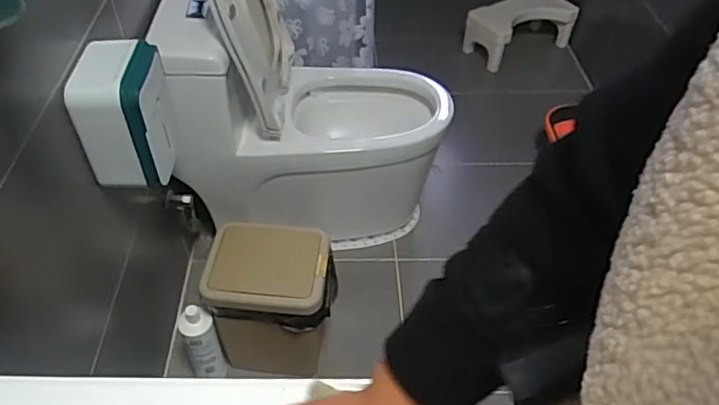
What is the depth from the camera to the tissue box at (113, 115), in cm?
98.8
